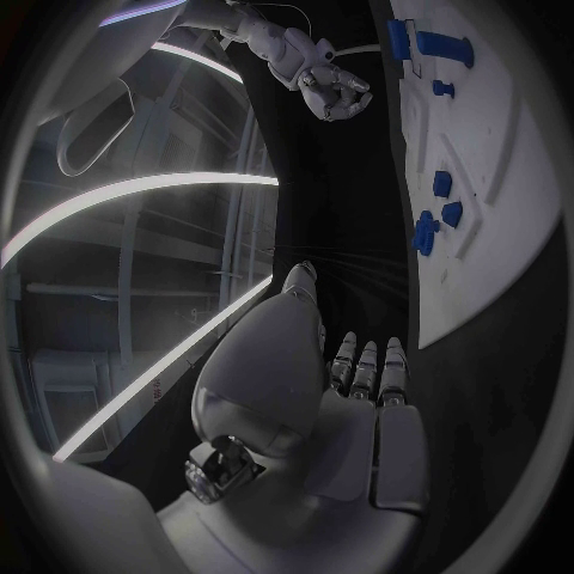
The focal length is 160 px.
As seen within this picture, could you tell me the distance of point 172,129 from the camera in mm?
1443

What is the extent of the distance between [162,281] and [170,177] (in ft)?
3.664

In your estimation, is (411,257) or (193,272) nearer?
(411,257)

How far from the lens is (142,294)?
4.992 feet

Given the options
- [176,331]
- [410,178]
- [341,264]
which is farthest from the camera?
[176,331]

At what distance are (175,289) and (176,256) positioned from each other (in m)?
0.374

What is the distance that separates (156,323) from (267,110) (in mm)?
2357

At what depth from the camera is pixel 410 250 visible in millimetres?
324

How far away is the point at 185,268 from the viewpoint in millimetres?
1971

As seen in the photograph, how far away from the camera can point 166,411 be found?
2.087 feet

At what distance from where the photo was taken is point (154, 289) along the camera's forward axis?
1.654 m

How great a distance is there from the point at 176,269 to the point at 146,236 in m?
0.544

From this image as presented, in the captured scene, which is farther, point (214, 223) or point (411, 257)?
point (214, 223)

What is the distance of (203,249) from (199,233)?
0.636ft

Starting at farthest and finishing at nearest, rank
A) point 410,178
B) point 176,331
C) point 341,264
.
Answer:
1. point 176,331
2. point 341,264
3. point 410,178

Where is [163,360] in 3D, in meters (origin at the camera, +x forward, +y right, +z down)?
(1.185, -1.169, 0.540)

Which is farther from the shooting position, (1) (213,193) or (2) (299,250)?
(1) (213,193)

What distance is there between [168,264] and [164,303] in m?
0.426

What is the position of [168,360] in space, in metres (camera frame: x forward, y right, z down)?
(1.229, -1.146, 0.550)

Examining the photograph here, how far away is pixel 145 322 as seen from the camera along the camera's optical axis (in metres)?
1.605

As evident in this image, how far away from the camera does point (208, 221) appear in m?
2.148

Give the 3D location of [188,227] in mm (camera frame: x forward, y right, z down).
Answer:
(1904, -1370, -662)

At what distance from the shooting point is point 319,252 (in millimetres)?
1374
